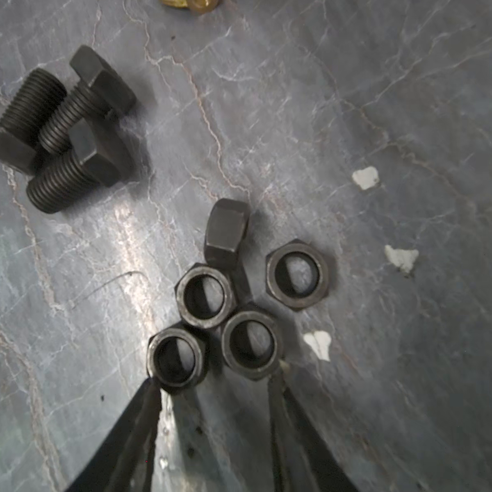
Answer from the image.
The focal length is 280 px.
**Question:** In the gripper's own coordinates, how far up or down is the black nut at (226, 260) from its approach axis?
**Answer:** up 1.6 inches

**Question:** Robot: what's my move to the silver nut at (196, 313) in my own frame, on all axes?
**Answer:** left 0.2 inches; up 0.8 inches; forward 0.7 inches

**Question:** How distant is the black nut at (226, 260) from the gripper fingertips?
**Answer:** about 1.8 inches

